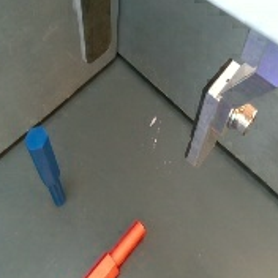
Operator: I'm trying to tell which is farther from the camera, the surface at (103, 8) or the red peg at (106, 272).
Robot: the red peg at (106, 272)
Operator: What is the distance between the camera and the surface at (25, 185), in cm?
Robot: 32.0cm
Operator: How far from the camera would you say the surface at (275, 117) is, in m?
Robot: 0.321m
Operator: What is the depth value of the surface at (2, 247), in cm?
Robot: 28.2cm
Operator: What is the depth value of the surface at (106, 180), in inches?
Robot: 12.9in
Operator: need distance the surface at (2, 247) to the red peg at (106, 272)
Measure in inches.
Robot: 5.1in
